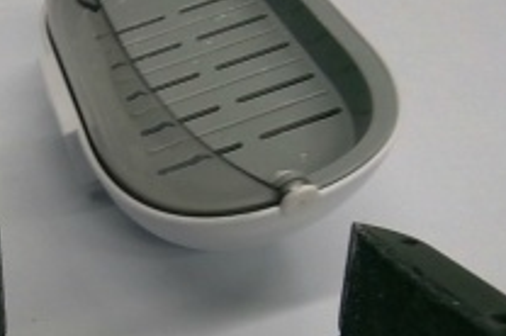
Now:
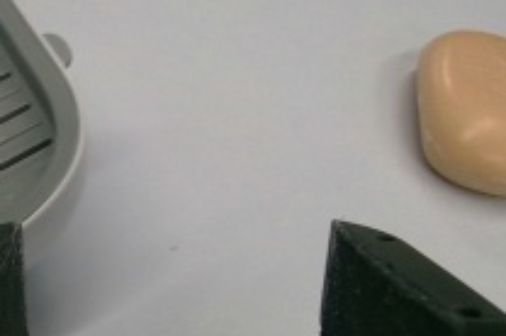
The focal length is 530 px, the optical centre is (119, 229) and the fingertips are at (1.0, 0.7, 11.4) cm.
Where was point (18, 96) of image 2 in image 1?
[299, 65]
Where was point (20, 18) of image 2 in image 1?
out of view
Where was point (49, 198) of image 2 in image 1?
[365, 159]
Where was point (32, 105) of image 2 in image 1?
[316, 75]
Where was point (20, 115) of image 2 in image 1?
[302, 83]
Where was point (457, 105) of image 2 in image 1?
out of view
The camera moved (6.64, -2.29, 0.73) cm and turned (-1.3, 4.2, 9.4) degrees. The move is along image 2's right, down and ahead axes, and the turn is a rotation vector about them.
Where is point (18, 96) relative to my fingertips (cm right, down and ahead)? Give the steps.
In image 1: (299, 65)
Lens distortion: small
With the camera's turn undone = (299, 65) rotated by (1.3, -4.2, -9.4) degrees = (229, 31)
Parallax in x = 229 - 18 = 211 px
Pixels from centre = 229 - 119 = 110 px
Depth = (focal length * move right - pixels from centre * move ahead) / parallax = (530 * 6.64 - 110 * 0.73) / 211 = (3519.2 - 80.3) / 211 = 3438.9 / 211 = 16.3 cm
Right of the camera = (x - centre x) * depth / focal length = (18 - 119) * 16.3 / 530 = -3.1 cm
Down from the camera = (y - centre y) * depth / focal length = (96 - 229) * 16.3 / 530 = -4.1 cm
Offset = (right, down, depth) - fingertips = (-3.1, -4.1, 16.3) - (1.0, 0.7, 11.4) = (-4.1, -4.8, 4.9) cm
Is that point where the fingertips would close? no
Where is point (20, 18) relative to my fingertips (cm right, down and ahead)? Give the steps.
In image 1: out of view, so can't triangulate
Depth: about 16.1 cm
Right of the camera = (x - centre x) * depth / focal length = (20 - 119) * 16.1 / 530 = -3.0 cm
Down from the camera = (y - centre y) * depth / focal length = (18 - 229) * 16.1 / 530 = -6.4 cm
Offset = (right, down, depth) - fingertips = (-3.0, -6.4, 16.1) - (1.0, 0.7, 11.4) = (-4.0, -7.1, 4.7) cm
Is that point where the fingertips would close? no
